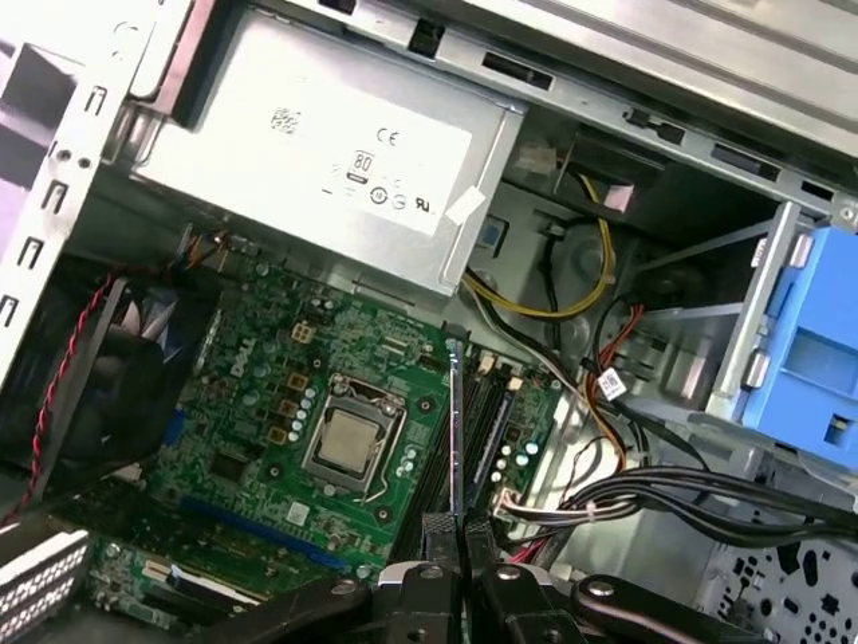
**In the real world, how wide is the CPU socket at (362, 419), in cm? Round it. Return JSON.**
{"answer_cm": 5}

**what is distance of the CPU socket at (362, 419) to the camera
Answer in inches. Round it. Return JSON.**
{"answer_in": 13}

